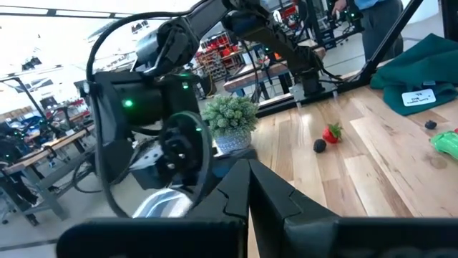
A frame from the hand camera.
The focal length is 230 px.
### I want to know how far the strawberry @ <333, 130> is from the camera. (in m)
0.448 m

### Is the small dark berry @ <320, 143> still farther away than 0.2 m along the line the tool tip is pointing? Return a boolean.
True

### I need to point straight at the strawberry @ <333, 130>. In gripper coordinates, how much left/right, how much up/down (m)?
Right 0.187 m, then down 0.095 m

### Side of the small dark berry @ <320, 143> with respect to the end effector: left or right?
Right

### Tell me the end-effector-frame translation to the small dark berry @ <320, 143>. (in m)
Right 0.159 m, then down 0.118 m, then forward 0.311 m

